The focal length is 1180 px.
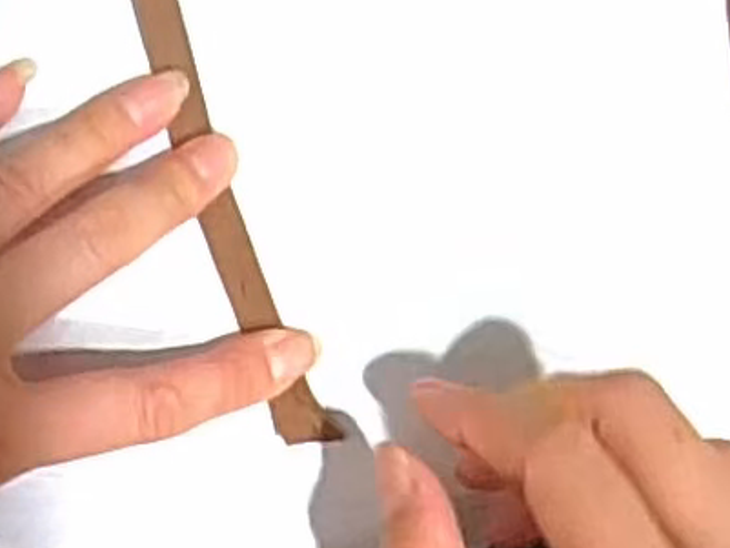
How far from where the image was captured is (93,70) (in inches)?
11.31

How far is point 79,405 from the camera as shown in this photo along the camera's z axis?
0.258 meters

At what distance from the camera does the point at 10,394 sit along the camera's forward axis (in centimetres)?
24.9

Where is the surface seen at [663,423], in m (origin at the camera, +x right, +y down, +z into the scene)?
(0.060, 0.031, 0.255)

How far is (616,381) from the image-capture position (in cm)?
26.3

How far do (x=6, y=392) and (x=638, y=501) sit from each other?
13.3cm

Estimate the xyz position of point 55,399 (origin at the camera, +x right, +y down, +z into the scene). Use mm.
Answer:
(-69, 28, 255)

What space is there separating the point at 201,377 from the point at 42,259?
47 mm

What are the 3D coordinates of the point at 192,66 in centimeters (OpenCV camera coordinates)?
(-4.4, -5.3, 29.4)

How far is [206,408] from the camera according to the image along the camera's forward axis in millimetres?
275

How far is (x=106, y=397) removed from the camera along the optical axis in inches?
10.33

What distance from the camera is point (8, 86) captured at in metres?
0.281

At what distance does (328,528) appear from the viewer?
0.977 ft

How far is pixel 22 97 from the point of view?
281 mm

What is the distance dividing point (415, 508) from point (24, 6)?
15.4 cm
